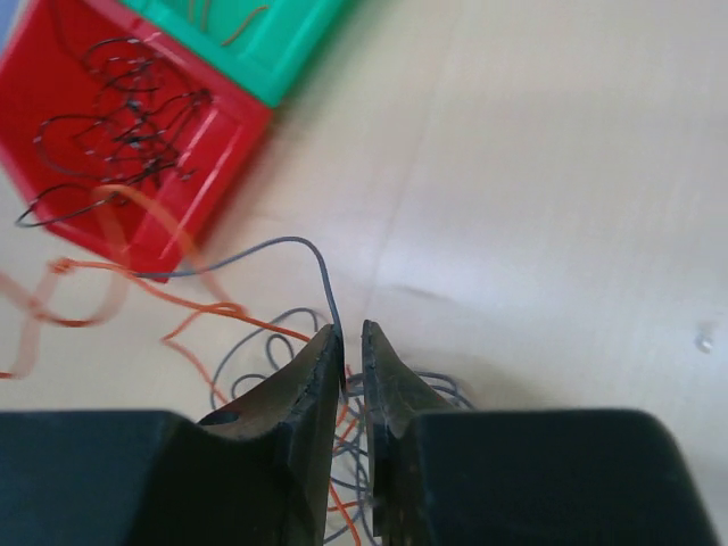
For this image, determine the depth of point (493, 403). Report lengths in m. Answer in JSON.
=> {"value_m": 0.195}
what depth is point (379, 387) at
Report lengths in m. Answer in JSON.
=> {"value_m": 0.090}
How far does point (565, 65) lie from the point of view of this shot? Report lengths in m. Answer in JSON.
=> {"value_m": 0.204}
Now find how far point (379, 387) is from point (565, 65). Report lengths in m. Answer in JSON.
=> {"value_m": 0.188}
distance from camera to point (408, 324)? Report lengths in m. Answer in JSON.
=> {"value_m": 0.218}
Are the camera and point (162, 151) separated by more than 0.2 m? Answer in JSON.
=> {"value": true}
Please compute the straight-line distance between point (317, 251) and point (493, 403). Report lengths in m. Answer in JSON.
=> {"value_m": 0.119}
